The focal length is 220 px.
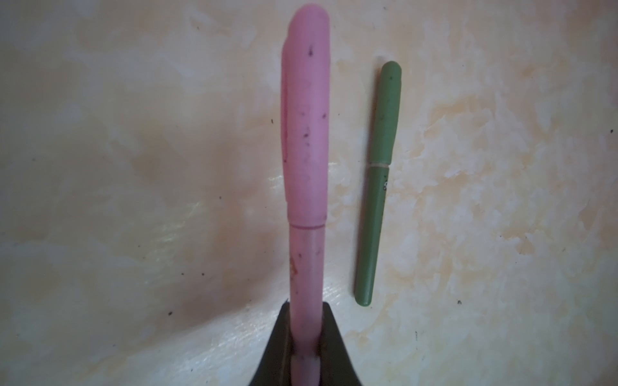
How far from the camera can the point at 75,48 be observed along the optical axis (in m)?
0.091

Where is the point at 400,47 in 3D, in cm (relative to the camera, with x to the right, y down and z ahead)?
(6.5, -8.9, 14.6)

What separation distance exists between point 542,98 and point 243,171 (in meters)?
0.276

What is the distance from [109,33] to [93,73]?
18mm

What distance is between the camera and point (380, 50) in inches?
5.55

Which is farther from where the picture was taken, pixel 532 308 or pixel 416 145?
pixel 532 308

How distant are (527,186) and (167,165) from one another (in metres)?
0.282

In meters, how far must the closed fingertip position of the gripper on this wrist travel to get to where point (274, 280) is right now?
0.031

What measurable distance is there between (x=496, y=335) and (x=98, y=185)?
295mm

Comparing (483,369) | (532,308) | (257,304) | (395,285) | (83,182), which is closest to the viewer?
(83,182)

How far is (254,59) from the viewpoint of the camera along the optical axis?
115 millimetres

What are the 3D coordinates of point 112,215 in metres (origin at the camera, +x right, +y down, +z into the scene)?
(-0.086, 0.011, 0.096)

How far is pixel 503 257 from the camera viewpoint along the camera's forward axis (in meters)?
0.186

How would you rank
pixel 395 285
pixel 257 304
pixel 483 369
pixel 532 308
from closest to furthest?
pixel 257 304 → pixel 395 285 → pixel 483 369 → pixel 532 308

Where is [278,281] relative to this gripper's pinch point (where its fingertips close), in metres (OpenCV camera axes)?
(-0.014, -0.002, 0.027)

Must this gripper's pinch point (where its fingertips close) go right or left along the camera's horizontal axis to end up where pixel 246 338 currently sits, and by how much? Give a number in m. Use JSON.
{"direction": "left", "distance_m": 0.030}

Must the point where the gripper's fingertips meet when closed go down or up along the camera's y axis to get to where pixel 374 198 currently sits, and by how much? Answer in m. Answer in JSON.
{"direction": "up", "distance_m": 0.045}

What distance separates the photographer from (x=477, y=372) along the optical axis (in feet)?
0.583

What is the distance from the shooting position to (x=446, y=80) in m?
0.160

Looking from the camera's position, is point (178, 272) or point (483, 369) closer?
point (178, 272)

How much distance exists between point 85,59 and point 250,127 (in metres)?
0.072

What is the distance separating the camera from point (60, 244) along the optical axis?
0.298ft

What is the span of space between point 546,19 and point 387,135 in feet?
0.719

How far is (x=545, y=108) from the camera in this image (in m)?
0.201

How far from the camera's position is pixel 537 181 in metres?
0.199

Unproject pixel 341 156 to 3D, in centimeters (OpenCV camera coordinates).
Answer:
(2.3, -1.8, 13.3)
